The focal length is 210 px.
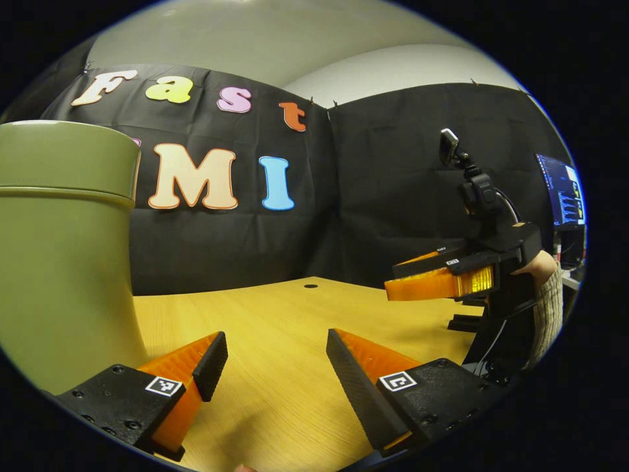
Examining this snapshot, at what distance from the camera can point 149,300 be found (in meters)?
0.423

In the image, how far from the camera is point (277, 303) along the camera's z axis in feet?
1.762

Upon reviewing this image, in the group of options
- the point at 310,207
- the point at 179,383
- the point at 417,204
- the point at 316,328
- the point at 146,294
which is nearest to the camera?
the point at 179,383

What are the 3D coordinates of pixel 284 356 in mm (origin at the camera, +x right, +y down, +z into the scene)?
(-38, 214, 272)

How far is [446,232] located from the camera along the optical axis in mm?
781

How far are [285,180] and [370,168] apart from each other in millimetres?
433

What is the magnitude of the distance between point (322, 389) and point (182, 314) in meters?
0.376

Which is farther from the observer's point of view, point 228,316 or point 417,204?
point 417,204

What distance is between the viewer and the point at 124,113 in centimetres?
40.0

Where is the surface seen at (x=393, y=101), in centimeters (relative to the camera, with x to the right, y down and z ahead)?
(51.5, -87.0, 90.5)

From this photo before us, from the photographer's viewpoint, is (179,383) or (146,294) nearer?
(179,383)

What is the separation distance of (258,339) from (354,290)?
429 millimetres

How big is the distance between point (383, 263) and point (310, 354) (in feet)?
2.252

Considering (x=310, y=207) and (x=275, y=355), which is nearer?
(x=275, y=355)

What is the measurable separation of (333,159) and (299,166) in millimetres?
249

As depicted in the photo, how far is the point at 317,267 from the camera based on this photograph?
0.955 m

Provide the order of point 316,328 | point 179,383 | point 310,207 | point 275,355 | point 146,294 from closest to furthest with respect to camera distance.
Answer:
point 179,383 → point 275,355 → point 316,328 → point 146,294 → point 310,207

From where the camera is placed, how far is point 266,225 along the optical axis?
82.5 cm

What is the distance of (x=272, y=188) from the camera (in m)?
0.853

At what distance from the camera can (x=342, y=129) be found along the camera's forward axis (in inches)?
43.05

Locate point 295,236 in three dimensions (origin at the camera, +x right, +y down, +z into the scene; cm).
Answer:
(-8.1, 0.2, 90.5)

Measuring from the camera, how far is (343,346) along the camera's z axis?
11.7 centimetres

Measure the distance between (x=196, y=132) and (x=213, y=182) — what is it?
27.6 centimetres
